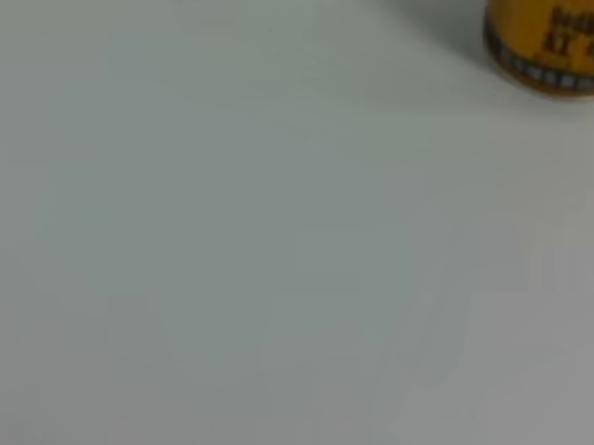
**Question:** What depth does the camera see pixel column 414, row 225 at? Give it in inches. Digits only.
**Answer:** 16.7

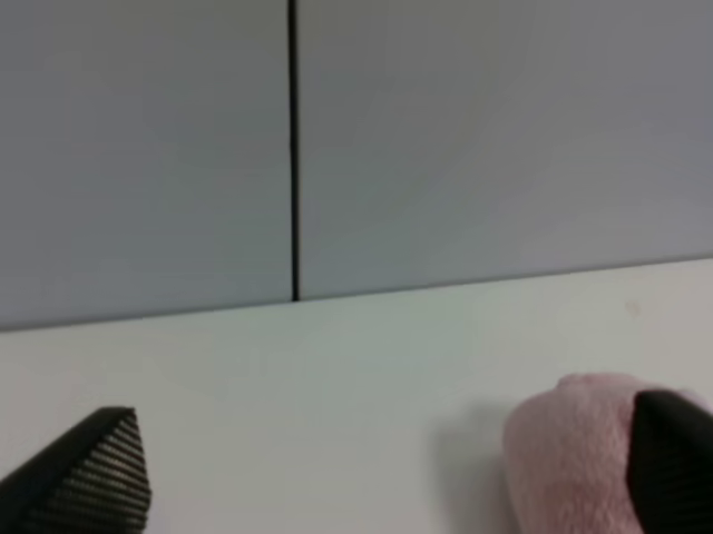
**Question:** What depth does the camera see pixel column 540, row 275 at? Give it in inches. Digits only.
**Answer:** 18.9

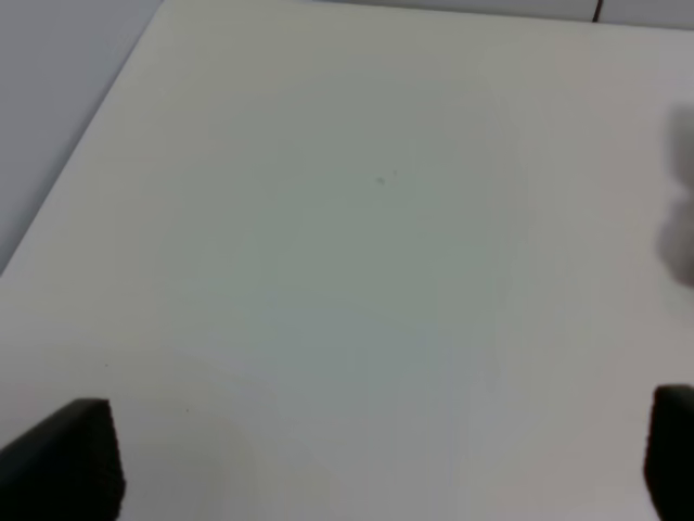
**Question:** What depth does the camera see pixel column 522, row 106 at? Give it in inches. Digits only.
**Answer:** 21.7

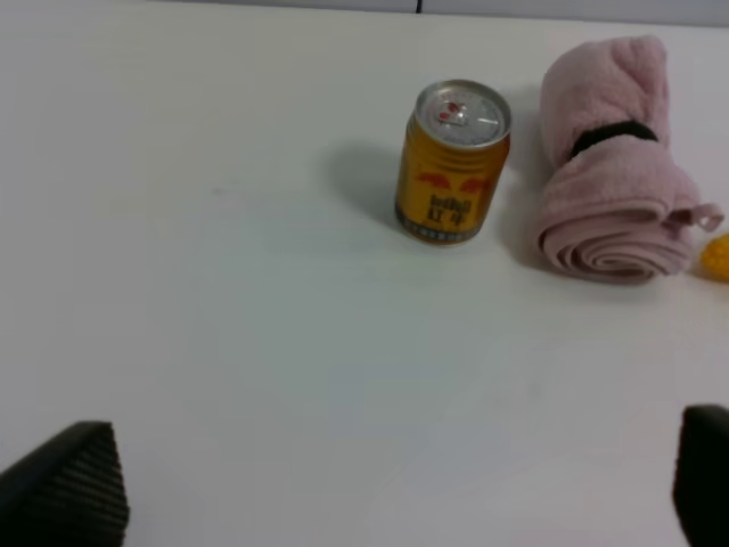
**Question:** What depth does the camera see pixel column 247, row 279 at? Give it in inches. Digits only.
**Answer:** 17.0

